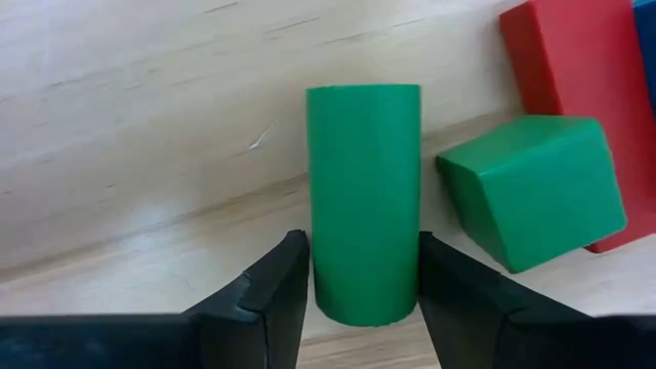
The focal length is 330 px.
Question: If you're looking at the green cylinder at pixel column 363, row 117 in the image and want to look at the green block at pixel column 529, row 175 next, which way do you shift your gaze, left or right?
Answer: right

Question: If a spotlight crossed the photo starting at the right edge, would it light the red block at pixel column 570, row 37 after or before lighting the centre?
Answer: before

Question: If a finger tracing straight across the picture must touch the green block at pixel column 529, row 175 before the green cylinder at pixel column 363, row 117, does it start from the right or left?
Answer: right

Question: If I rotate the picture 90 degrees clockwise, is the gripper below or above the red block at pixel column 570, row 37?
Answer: above

